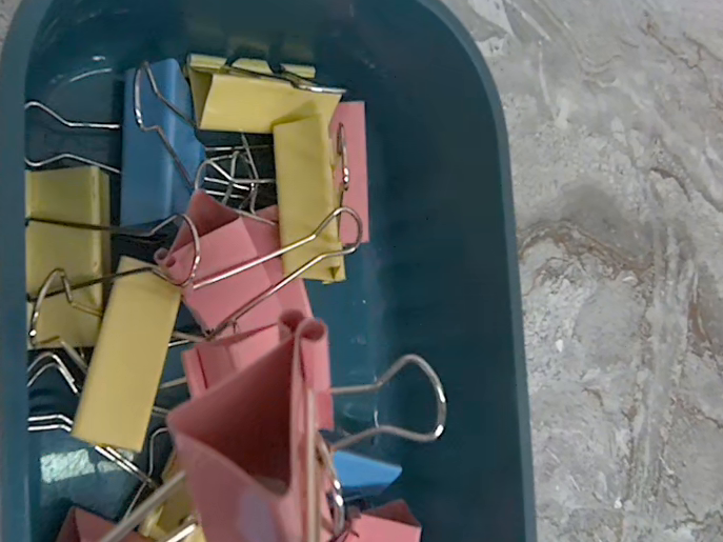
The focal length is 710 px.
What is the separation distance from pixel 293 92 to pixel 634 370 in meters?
0.249

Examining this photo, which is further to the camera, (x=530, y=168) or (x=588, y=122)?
(x=588, y=122)

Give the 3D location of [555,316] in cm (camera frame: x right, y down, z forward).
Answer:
(9.3, 2.0, 35.6)

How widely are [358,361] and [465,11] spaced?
0.162m

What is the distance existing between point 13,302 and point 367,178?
0.508 ft

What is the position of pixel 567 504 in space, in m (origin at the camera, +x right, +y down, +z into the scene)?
(0.097, 0.105, 0.355)

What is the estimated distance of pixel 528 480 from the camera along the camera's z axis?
240 millimetres

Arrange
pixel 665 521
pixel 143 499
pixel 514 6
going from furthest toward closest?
pixel 665 521, pixel 514 6, pixel 143 499

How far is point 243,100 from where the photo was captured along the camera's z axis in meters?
0.233

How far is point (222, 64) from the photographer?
0.236 metres

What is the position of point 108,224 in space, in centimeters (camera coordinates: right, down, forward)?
(-8.0, -1.4, 21.6)

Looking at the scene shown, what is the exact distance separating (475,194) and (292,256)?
6.7cm

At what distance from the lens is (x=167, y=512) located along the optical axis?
0.715ft

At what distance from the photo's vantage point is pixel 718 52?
18.05 inches

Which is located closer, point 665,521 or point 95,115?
point 95,115

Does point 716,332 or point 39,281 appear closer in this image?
point 39,281

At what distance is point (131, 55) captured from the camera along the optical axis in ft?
0.732

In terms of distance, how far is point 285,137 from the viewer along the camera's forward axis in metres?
0.240

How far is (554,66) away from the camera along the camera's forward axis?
1.194 feet

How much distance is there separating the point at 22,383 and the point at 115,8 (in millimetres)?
104

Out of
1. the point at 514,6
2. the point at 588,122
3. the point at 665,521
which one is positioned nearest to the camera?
the point at 514,6

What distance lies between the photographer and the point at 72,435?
0.655 ft

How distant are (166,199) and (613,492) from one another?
0.278m
